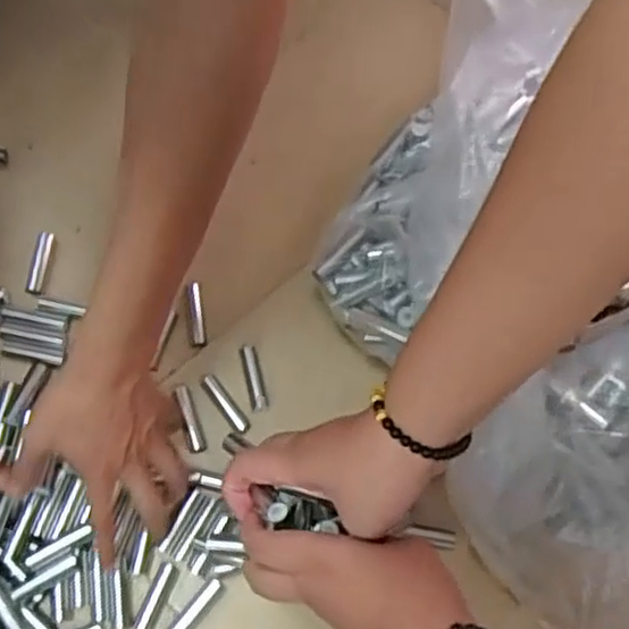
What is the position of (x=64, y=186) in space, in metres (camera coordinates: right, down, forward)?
(-0.206, -0.105, 0.633)

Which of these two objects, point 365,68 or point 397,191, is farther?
point 365,68

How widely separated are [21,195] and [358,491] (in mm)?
383

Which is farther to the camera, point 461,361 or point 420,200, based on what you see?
point 420,200

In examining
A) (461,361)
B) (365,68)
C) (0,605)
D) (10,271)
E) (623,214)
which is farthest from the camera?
(365,68)

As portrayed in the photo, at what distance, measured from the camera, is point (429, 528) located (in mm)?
563

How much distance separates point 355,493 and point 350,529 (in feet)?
0.065

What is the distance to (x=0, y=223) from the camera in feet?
2.030

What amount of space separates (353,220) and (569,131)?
9.99 inches

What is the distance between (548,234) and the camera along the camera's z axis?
358 millimetres

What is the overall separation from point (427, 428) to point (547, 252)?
0.101 metres

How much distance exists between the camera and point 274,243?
2.367 ft

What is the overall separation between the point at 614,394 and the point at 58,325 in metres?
0.393

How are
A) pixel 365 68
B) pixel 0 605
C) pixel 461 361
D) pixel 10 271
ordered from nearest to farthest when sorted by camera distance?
pixel 461 361 < pixel 0 605 < pixel 10 271 < pixel 365 68

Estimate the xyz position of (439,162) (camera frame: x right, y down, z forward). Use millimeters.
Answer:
(81, -99, 527)

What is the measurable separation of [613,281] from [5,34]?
552 millimetres

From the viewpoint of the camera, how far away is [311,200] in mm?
725

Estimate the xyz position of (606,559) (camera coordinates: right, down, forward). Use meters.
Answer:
(0.167, 0.141, 0.456)

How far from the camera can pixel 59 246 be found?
2.002 feet

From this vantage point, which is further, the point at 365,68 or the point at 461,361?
the point at 365,68

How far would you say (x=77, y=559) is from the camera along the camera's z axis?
52.1 centimetres

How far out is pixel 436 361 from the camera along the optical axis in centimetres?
38.8

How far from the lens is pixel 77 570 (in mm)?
520
